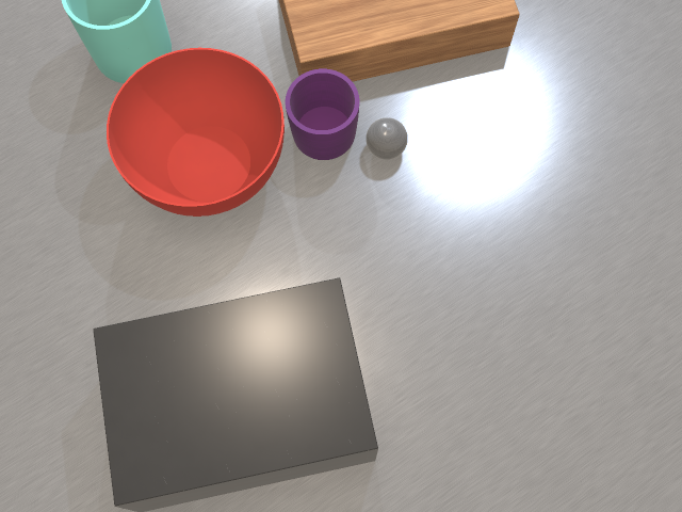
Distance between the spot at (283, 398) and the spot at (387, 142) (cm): 29
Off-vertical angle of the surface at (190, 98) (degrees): 34
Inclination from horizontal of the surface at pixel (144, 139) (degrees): 56
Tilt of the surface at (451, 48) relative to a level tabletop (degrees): 90
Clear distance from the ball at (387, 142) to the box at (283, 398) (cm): 16
